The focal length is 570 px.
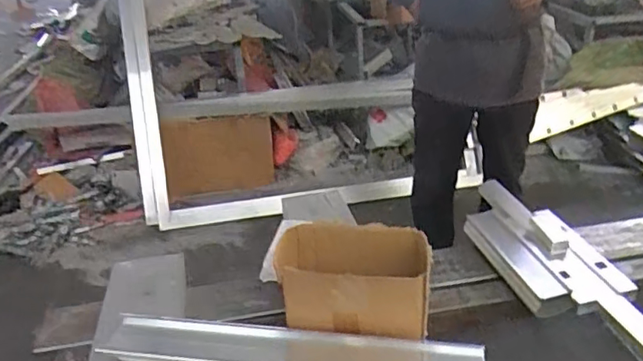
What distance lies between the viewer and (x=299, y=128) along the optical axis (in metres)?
2.805

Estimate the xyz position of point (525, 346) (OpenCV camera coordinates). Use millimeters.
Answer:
(586, 478, 1626)

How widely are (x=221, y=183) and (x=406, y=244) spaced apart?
201.7 cm

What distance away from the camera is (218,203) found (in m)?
2.423

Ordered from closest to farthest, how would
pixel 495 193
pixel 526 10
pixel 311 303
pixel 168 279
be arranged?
pixel 311 303 → pixel 168 279 → pixel 526 10 → pixel 495 193

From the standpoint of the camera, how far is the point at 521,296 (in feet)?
3.631

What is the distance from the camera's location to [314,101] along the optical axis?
272.6 centimetres

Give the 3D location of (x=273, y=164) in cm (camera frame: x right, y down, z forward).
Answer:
(-23.7, -7.8, 279.8)

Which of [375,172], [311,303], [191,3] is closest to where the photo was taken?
[311,303]

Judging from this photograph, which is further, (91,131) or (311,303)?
(91,131)

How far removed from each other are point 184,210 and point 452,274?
5.022ft

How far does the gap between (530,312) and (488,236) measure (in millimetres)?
225

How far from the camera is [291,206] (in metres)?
1.377

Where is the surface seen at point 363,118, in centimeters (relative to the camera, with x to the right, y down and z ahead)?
(20.7, -30.6, 279.6)

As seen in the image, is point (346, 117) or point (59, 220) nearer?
point (59, 220)

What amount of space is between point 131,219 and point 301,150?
34.57 inches

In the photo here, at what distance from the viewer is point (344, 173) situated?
2920 millimetres

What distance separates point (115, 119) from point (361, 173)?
122.0cm

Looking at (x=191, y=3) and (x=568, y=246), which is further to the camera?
(x=191, y=3)

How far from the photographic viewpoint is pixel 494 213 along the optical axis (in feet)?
4.288

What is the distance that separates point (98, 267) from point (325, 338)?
62.26 inches

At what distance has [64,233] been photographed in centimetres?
238.5

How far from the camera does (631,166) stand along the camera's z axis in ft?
8.491
